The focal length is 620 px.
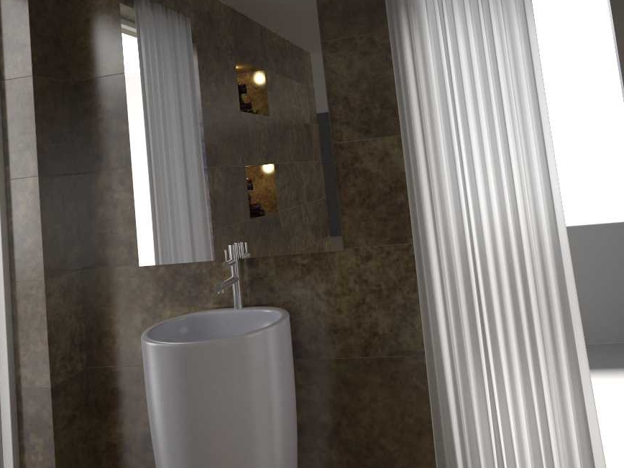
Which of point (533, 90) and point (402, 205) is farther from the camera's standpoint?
point (402, 205)

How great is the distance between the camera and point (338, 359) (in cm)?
220

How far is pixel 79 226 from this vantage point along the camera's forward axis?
7.92 ft

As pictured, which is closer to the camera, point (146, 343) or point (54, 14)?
point (146, 343)

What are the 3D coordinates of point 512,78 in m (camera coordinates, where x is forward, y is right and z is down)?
(1.91, 0.64, -0.49)

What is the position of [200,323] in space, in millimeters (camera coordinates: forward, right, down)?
(2238, -380, 296)

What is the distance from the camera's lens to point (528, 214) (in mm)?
1969

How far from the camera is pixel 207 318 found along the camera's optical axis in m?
2.24

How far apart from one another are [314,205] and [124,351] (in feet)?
2.96

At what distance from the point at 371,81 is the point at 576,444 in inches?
50.4

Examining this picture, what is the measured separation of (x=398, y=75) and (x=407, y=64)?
0.19 ft

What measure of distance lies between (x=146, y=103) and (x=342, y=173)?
2.58 ft

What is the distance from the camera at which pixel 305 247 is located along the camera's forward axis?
2.18 meters

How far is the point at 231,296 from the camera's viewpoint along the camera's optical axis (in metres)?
2.28

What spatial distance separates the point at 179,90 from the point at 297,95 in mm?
453

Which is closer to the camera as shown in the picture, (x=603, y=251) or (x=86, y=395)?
(x=86, y=395)

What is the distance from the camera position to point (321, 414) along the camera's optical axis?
2.24 metres

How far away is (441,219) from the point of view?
6.59 feet

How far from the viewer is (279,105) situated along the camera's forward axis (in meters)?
2.14

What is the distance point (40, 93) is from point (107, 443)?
4.24 feet

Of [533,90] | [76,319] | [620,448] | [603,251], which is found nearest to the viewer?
[533,90]

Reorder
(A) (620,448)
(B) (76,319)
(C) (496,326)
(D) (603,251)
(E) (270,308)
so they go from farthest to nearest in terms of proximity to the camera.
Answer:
(D) (603,251)
(A) (620,448)
(B) (76,319)
(E) (270,308)
(C) (496,326)

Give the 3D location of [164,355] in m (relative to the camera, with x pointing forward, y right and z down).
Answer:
(1.88, -0.42, 0.33)
